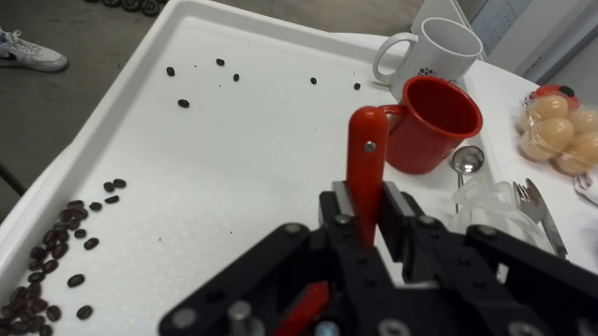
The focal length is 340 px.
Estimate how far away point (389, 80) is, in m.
0.477
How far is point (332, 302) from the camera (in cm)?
9.3
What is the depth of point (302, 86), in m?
0.448
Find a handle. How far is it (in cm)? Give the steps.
Position in the image: (403, 36)
Edges: (377, 79), (405, 32)
Size in the image = sqrt((405 - 377)**2 + (79 - 32)**2) = 55 px
Actual size ~ 6.9 cm
Depth = focal length * actual size / size in the image = 340 * 6.9 / 55 = 42.7 cm
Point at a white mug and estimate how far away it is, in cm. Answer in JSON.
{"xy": [447, 40], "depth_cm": 44.1}
